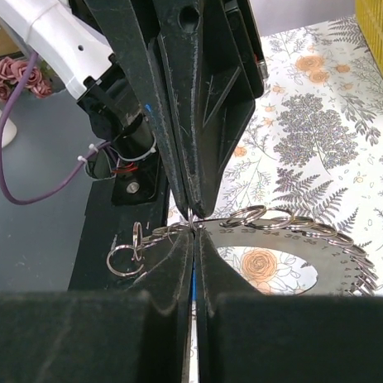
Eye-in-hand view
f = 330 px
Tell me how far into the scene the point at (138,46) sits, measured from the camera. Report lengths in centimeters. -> 14 centimeters.
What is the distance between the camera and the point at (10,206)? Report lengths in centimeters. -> 54 centimeters.
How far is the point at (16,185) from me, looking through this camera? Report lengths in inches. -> 23 inches.
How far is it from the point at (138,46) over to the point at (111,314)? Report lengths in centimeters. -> 13 centimeters.
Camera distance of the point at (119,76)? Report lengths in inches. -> 16 inches.
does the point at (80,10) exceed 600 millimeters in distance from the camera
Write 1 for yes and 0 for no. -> 0
